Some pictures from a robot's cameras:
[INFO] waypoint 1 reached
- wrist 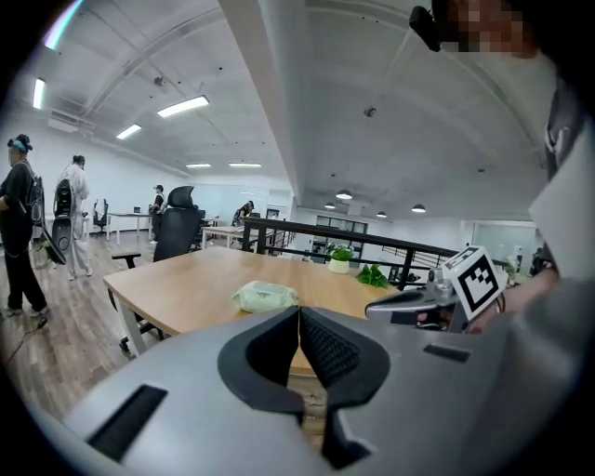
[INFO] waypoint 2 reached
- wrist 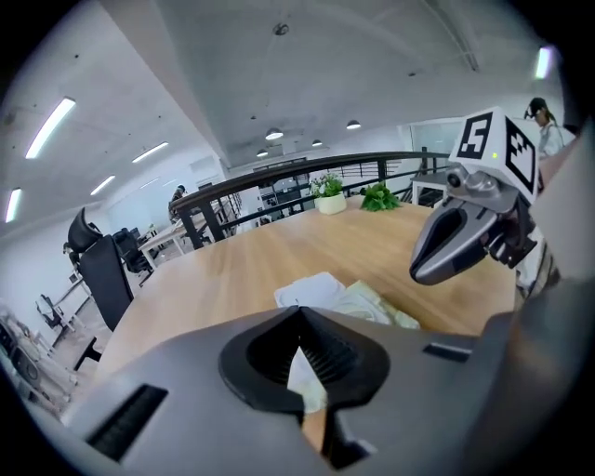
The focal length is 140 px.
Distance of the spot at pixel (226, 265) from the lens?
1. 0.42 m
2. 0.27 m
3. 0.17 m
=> 1. 0.42 m
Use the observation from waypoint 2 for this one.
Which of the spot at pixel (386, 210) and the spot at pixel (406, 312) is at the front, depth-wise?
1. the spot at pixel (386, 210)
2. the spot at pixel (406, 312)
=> 2. the spot at pixel (406, 312)
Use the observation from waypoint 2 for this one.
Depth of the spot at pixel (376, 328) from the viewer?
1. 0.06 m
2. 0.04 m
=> 1. 0.06 m
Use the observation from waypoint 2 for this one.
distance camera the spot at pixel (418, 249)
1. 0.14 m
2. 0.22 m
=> 1. 0.14 m
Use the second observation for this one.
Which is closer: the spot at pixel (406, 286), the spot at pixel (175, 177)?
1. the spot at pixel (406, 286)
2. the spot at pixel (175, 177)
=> 1. the spot at pixel (406, 286)
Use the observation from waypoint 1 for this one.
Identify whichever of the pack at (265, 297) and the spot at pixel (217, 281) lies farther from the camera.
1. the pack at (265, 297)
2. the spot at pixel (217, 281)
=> 2. the spot at pixel (217, 281)
